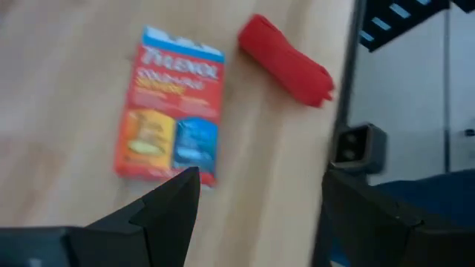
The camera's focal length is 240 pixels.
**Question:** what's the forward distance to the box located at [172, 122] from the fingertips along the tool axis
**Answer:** Something like 0.101 metres.

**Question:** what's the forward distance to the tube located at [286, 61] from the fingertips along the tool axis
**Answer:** Something like 0.162 metres.

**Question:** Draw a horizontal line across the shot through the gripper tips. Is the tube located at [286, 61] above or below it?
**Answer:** The tube located at [286, 61] appears above the gripper tips in the shot.

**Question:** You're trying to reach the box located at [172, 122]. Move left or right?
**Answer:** Left, as far as I can tell.

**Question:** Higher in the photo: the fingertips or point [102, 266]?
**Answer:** In the photo, the fingertips appear higher than point [102, 266].

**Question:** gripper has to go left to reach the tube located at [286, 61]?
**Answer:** no

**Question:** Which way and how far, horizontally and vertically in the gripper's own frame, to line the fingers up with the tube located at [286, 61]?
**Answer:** Move the gripper 0.037 metres right and 0.043 metres up.

